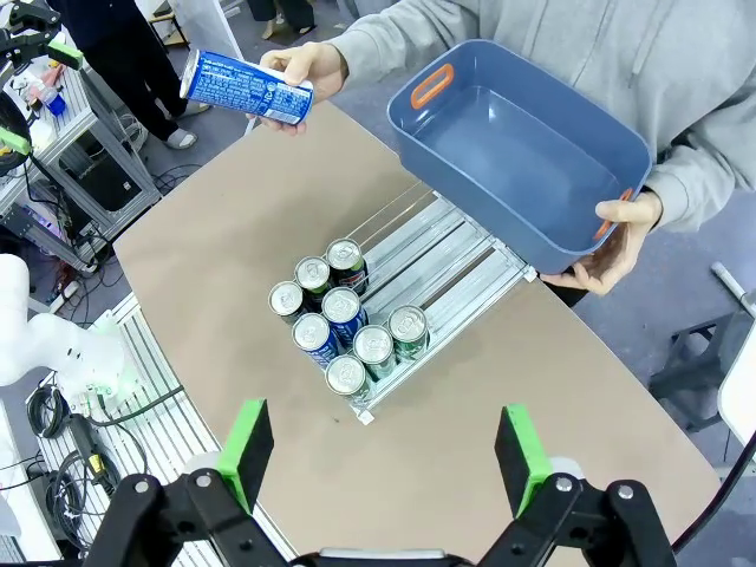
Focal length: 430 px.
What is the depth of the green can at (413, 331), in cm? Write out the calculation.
Actual size ~ 4.6 cm
Opposite edges: (392, 335), (427, 329)
Size in the image = sqrt((427 - 392)**2 + (335 - 329)**2) = 36 px
Depth = focal length * actual size / size in the image = 430 * 4.6 / 36 = 54.9 cm
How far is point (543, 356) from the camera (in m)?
0.649
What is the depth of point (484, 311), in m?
0.686
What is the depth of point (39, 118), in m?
1.175
